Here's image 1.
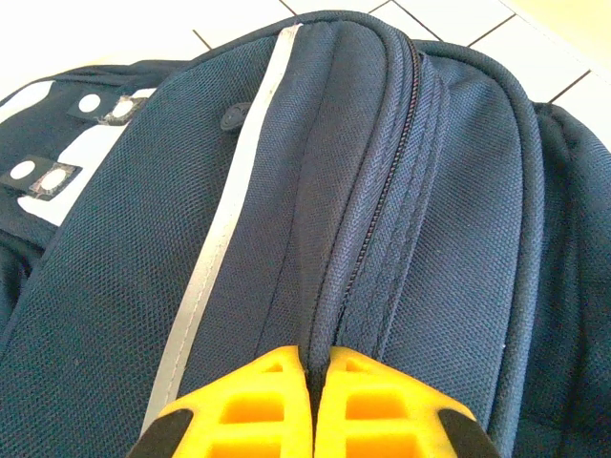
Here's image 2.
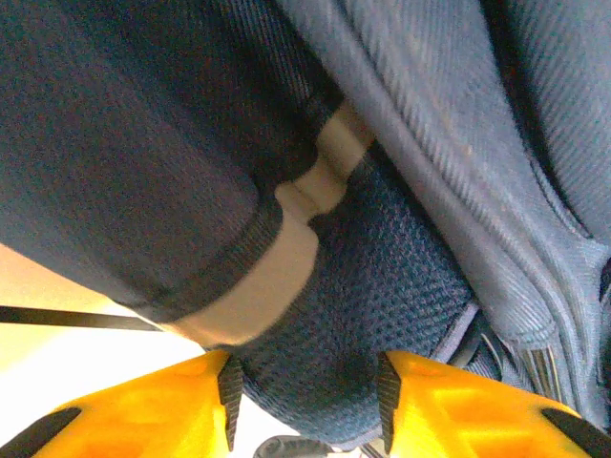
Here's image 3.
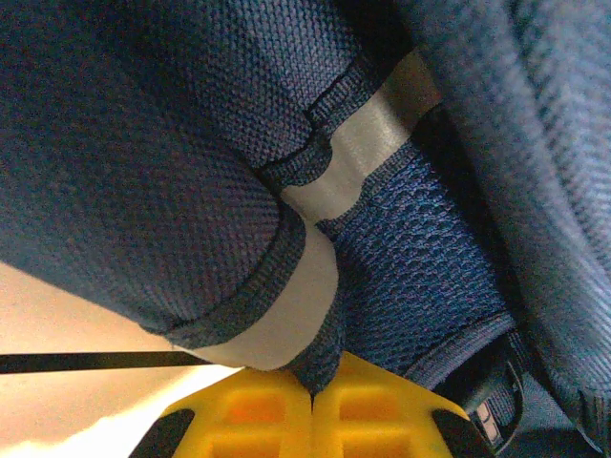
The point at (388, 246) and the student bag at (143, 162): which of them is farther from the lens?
The point at (388, 246).

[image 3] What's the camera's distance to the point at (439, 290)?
7.9 centimeters.

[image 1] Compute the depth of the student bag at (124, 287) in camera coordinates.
14.4 centimeters.

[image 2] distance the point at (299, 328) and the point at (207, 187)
3.8 centimeters.

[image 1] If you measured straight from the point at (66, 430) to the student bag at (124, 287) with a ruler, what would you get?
5.3 centimeters.

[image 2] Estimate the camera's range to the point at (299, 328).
8.6 centimeters.

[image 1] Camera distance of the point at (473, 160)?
11.6 centimeters.

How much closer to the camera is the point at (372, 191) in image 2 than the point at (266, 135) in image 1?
5.2 centimeters.

